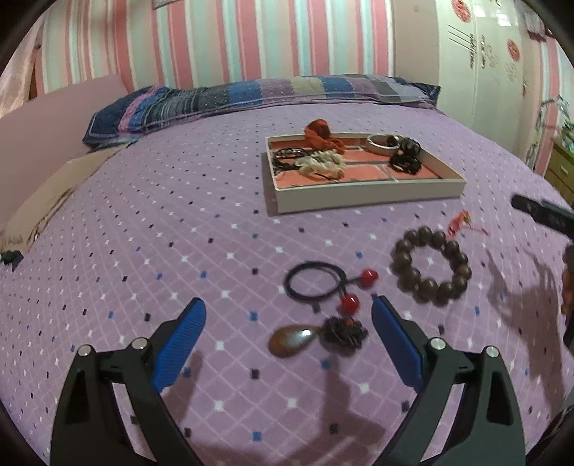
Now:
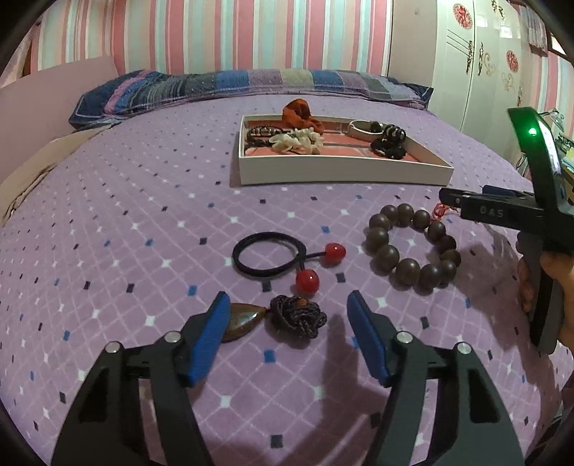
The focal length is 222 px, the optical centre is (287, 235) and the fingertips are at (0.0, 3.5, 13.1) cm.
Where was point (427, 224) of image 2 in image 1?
[444, 242]
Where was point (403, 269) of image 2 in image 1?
[424, 286]
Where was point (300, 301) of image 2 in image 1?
[347, 321]
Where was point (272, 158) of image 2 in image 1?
[306, 189]
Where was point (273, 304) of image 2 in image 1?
[326, 324]
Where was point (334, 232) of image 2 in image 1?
[367, 257]
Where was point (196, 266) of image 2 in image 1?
[254, 295]
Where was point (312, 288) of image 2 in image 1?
[354, 308]
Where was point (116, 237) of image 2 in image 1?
[168, 270]
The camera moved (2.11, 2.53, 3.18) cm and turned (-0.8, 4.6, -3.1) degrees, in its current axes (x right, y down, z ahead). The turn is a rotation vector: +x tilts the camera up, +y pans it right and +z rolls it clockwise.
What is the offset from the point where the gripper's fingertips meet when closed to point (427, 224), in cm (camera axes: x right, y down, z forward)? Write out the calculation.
In image 1: (444, 242)
Lens distortion: too large to triangulate
Depth by eye ≈ 18.6 cm
Right of the camera ≈ 13.8 cm
Down from the camera ≈ -1.1 cm
Offset = (right, down, depth) - fingertips = (13.8, -1.1, 18.6) - (0.0, 3.5, 13.1) = (13.8, -4.6, 5.5) cm
If I closed now, would that point be between the fingertips? no
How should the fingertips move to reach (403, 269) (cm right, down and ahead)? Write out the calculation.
In image 1: (424, 286)
Lens distortion: too large to triangulate
Depth by eye ≈ 14.2 cm
Right of the camera ≈ 8.3 cm
Down from the camera ≈ 2.4 cm
Offset = (right, down, depth) - fingertips = (8.3, 2.4, 14.2) - (0.0, 3.5, 13.1) = (8.3, -1.1, 1.1) cm
If I closed now, would that point be between the fingertips? no
